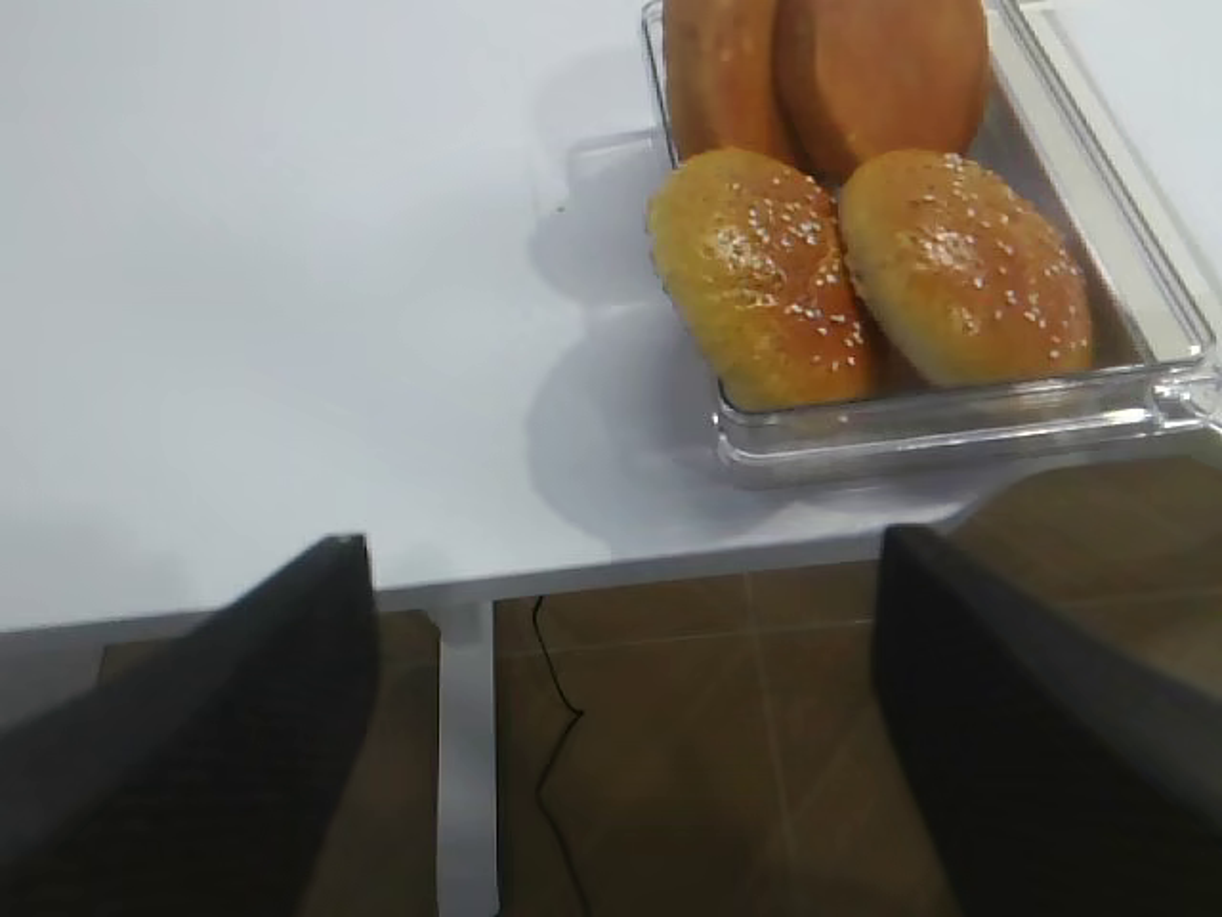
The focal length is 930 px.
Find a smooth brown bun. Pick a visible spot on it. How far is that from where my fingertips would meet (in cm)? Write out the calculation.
Where the fingertips would meet: at (620, 631), depth ≈ 12.1 cm
Smooth brown bun: at (965, 276), depth ≈ 25.2 cm
Ahead = object depth - fingertip depth = 25.2 - 12.1 = 13.1 cm
Right of the fingertips ≈ 9.4 cm
Down from the fingertips ≈ -6.5 cm
Total distance = sqrt(ahead^2 + right^2 + down^2) = sqrt(13.1^2 + 9.4^2 + (-6.5)^2) = 17.4 cm
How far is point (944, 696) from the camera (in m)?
0.100
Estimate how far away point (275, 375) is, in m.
0.347
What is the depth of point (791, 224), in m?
0.270
